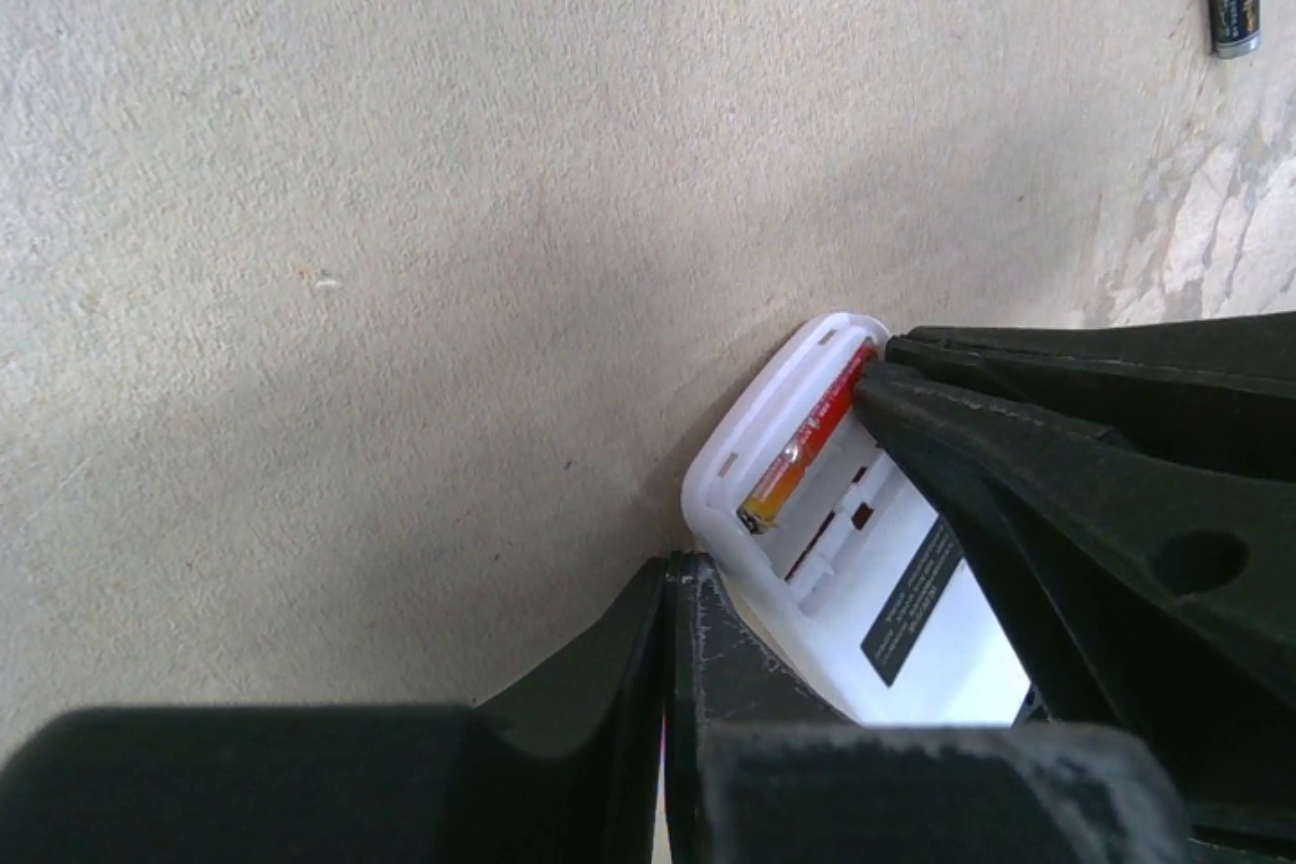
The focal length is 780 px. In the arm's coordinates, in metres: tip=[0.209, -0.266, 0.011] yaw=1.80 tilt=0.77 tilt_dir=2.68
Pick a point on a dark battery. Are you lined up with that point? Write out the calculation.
Dark battery: at (1232, 44)
Where the gripper would land, going straight down: (668, 557)
Error right in the picture ~ 0.160 m
Error up in the picture ~ 0.110 m
Picture right, in the arm's axes = (cos(yaw), sin(yaw)) = (cos(1.80), sin(1.80)) = (-0.227, 0.974)
Picture up, in the arm's axes = (-sin(yaw), cos(yaw)) = (-0.974, -0.227)
Move = error right * picture right + error up * picture up = 0.160 * (-0.227, 0.974) + 0.110 * (-0.974, -0.227) = (-0.143, 0.131) m
New position = tip + move = (0.209, -0.266) + (-0.143, 0.131) = (0.066, -0.135) m
Distance to move = sqrt((-0.143)**2 + 0.131**2) = 0.194 m
Lined up (within 0.02 m)? 0.194 >= 0.02, so no
